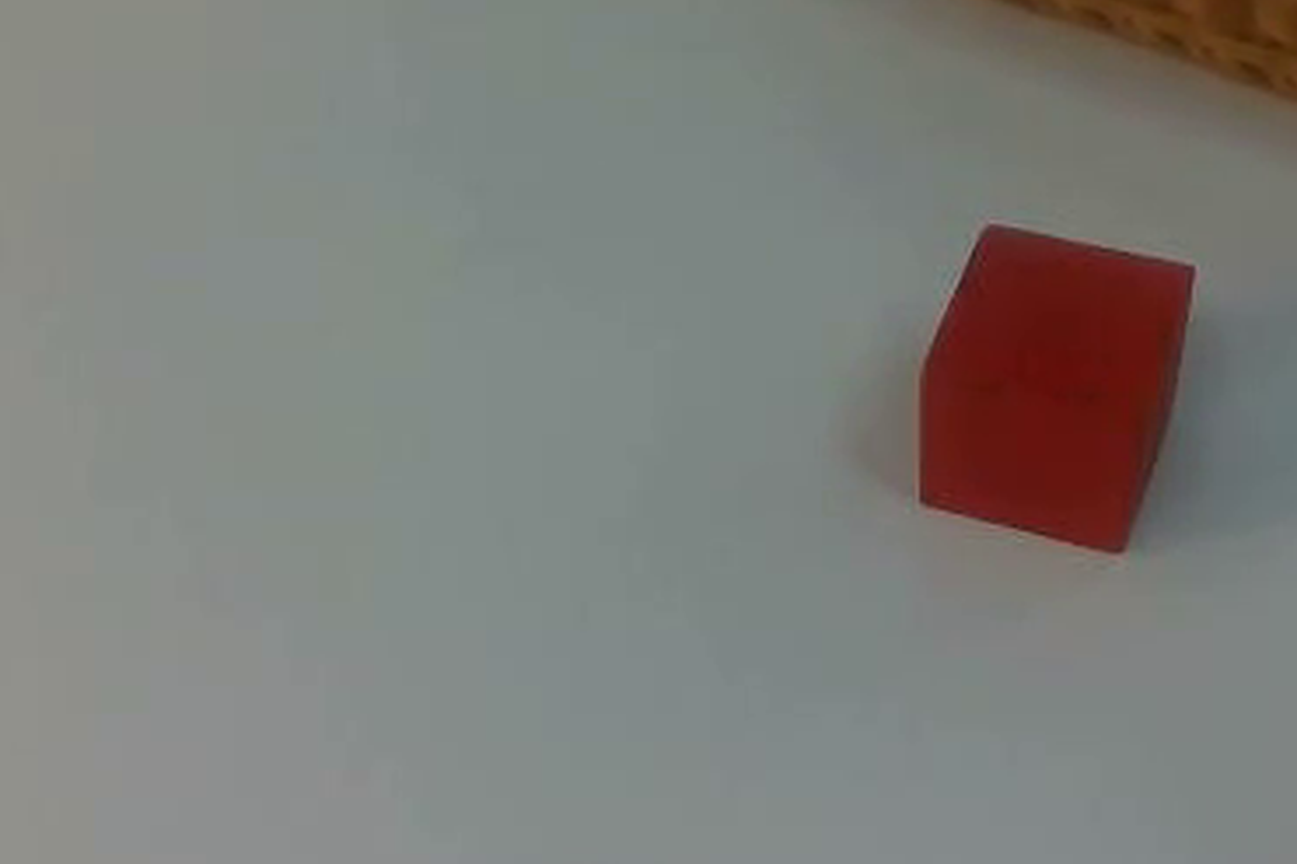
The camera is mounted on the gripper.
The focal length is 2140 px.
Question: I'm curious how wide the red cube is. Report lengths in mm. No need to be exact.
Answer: 54

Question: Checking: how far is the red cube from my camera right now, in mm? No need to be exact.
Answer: 462

